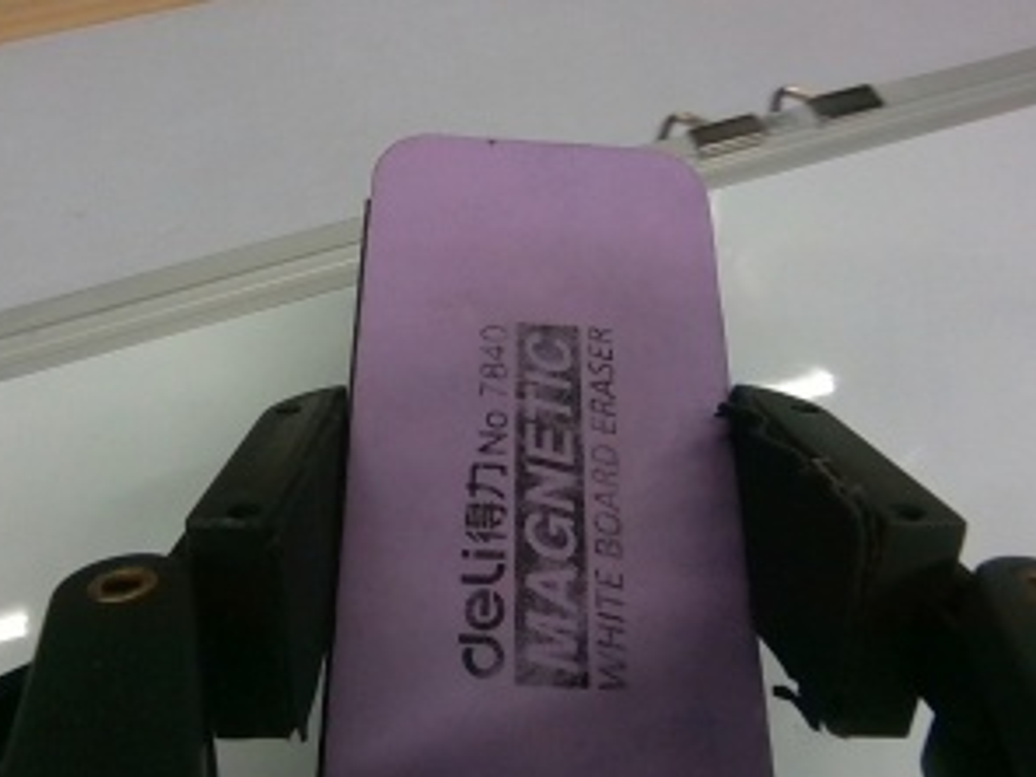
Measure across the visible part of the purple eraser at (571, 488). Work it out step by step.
Actual span ≈ 4.4 cm
Edge pixels: (348, 488), (733, 488)
Apparent span = 733 - 348 = 385 px
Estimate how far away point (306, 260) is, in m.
0.172
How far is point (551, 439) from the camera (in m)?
0.087
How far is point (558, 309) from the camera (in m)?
0.094
